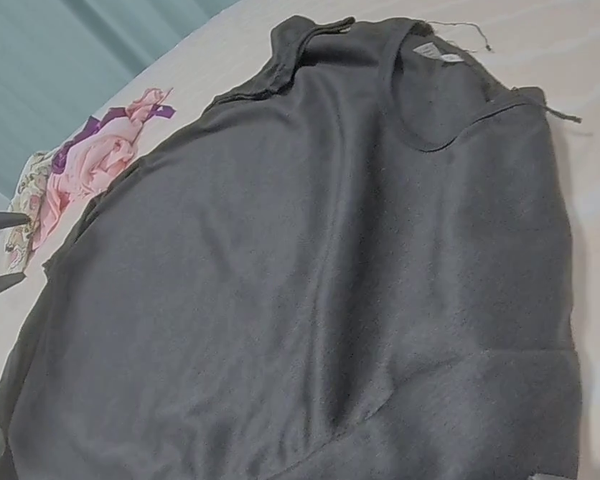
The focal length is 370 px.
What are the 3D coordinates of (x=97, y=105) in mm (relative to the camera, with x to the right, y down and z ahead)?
(-1108, -757, 1920)

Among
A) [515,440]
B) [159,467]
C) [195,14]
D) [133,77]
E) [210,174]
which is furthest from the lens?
[133,77]

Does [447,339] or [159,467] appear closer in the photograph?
[447,339]

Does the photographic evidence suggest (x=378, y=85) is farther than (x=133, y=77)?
No

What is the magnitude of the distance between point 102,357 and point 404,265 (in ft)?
0.870

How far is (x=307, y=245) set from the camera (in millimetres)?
216

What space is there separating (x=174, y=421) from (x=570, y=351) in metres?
0.197

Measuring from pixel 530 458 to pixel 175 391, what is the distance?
0.192m

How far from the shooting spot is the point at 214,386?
19.1 centimetres

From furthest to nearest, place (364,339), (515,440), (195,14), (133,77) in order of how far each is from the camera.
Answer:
(133,77)
(195,14)
(364,339)
(515,440)

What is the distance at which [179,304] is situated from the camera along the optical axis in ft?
0.863

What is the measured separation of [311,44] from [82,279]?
1.185ft

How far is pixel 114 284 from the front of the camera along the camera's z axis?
352mm

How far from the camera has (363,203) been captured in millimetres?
200

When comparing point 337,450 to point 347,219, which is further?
point 347,219

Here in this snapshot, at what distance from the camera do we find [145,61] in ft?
5.709

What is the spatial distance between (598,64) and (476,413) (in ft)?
0.745

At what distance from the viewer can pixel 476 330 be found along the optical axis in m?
0.107

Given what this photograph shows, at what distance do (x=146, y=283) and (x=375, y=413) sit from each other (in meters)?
0.251

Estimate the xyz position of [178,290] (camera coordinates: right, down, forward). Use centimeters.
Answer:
(-9.1, 3.6, 27.3)

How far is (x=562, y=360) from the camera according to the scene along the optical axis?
0.304 feet

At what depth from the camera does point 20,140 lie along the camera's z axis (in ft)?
7.074

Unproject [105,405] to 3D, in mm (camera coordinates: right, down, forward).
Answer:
(-150, 118, 249)
